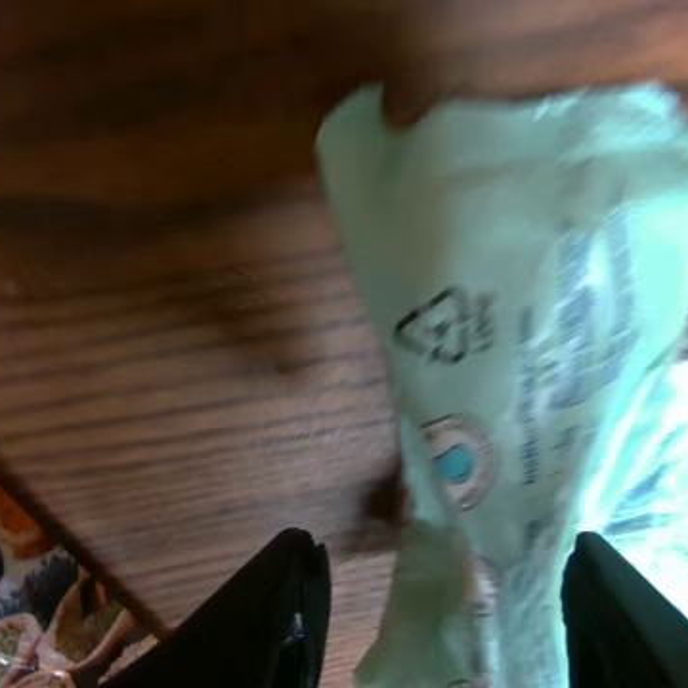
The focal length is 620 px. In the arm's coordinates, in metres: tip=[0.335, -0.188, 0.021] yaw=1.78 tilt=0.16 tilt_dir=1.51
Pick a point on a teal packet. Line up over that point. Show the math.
Teal packet: at (595, 247)
Spot straight below the gripper: (405, 443)
Gap right in the image ~ 0.028 m
Gap up in the image ~ 0.043 m
Image right, in the arm's axes = (cos(yaw), sin(yaw)) = (cos(1.78), sin(1.78)) = (-0.208, 0.978)
Image up, in the arm's axes = (-sin(yaw), cos(yaw)) = (-0.978, -0.208)
Move = gap right * image right + gap up * image up = 0.028 * (-0.208, 0.978) + 0.043 * (-0.978, -0.208) = (-0.048, 0.018) m
Goal = tip + move = (0.335, -0.188) + (-0.048, 0.018) = (0.287, -0.170) m
Length of the move = sqrt((-0.048)**2 + 0.018**2) = 0.051 m
Already lined up (within 0.02 m)? 0.051 >= 0.02, so no
